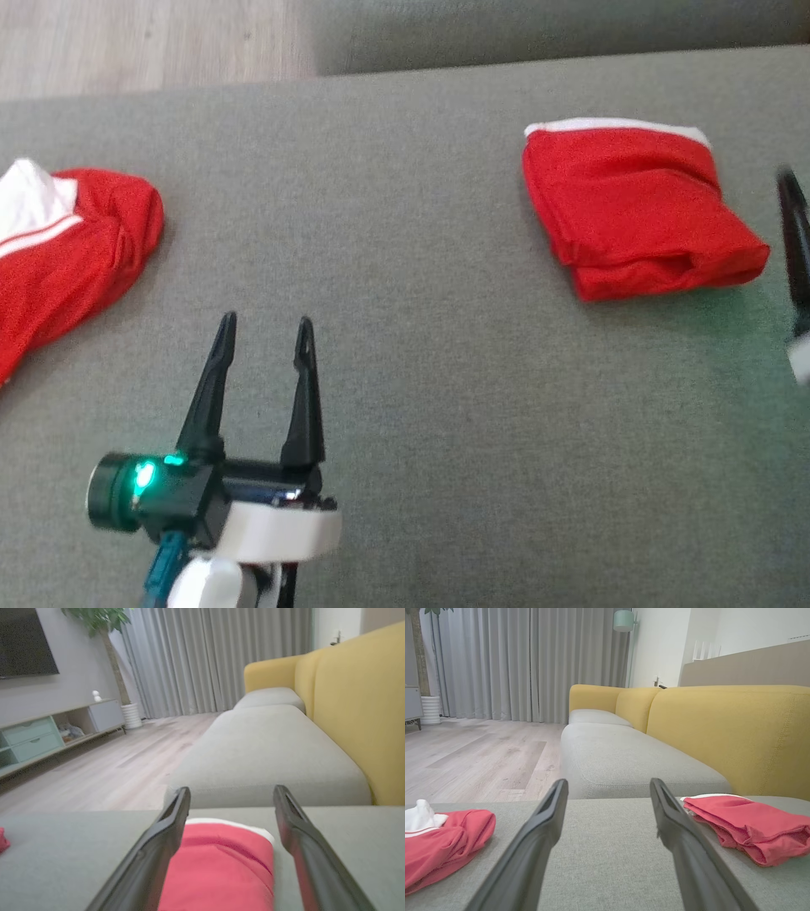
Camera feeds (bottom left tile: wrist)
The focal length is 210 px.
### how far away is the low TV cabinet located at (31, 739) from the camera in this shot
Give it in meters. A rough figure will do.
1.98

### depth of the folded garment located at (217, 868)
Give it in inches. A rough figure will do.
8

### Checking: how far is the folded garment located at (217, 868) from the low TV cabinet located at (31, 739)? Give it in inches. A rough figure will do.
92

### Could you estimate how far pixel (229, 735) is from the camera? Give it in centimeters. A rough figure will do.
85

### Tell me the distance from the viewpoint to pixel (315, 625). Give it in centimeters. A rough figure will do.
260

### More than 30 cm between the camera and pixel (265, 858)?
no

